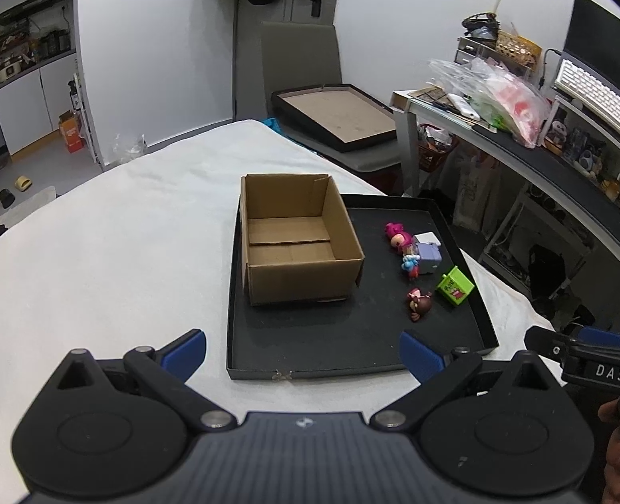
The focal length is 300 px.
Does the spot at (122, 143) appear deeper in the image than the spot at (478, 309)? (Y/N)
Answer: Y
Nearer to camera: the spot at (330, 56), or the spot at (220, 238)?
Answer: spot at (220, 238)
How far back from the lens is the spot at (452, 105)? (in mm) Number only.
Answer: 534
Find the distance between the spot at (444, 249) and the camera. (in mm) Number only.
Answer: 523
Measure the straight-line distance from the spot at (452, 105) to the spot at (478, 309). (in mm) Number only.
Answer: 425
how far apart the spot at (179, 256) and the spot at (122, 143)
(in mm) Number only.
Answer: 1166
